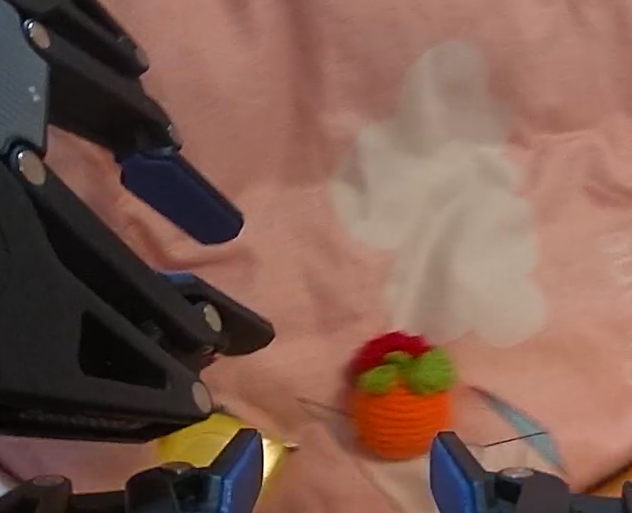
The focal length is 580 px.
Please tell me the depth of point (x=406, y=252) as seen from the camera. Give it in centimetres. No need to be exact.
About 29 cm

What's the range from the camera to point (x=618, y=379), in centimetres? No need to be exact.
About 27 cm

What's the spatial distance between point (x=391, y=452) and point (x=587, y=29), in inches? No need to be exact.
About 11 in

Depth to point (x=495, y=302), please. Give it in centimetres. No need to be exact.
About 28 cm

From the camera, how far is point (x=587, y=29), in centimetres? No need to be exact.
About 31 cm

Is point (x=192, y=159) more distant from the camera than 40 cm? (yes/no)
No

